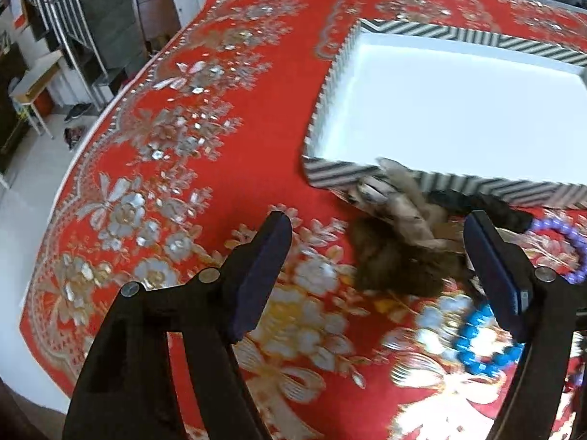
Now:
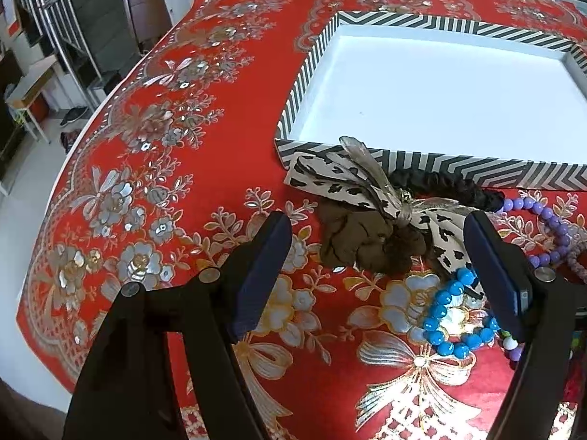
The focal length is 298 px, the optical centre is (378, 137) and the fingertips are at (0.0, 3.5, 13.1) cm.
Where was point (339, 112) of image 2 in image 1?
[366, 126]
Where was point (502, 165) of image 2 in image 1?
[533, 187]
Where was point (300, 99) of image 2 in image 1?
[326, 112]
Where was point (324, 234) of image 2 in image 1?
[357, 256]
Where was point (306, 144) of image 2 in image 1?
[337, 162]
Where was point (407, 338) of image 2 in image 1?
[439, 359]
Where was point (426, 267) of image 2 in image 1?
[458, 288]
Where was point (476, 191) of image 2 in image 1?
[509, 213]
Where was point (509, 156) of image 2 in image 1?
[540, 179]
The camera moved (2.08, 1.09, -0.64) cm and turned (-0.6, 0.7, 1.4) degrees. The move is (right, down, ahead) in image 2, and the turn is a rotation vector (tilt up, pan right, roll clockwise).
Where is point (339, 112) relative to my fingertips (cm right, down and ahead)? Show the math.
Same point in image 1: (366, 126)
Lens distortion: small
With the camera's turn undone = (366, 126) rotated by (0.6, -0.7, -1.4) degrees = (362, 123)
Disparity in x = 362 - 339 = 23 px
Pixels from centre = 362 - 378 = -16 px
Depth = (focal length * move right - pixels from centre * move ahead) / disparity = (298 * 2.08 - (-16) * (-0.64)) / 23 = (619.84 - 10.24) / 23 = 609.6 / 23 = 26.5 cm
Right of the camera = (x - centre x) * depth / focal length = (339 - 378) * 26.5 / 298 = -3.5 cm
Down from the camera = (y - centre y) * depth / focal length = (112 - 137) * 26.5 / 298 = -2.2 cm
Offset = (right, down, depth) - fingertips = (-3.5, -2.2, 26.5) - (0.0, 3.5, 13.1) = (-3.5, -5.7, 13.4) cm
Between the fingers? no
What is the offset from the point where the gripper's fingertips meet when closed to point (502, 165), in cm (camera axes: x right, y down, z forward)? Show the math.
Same point in image 1: (533, 187)
Lens distortion: too large to triangulate
Depth ≈ 19.4 cm
Right of the camera ≈ 8.6 cm
Down from the camera ≈ 1.9 cm
Offset = (right, down, depth) - fingertips = (8.6, 1.9, 19.4) - (0.0, 3.5, 13.1) = (8.6, -1.6, 6.3) cm
Between the fingers? no
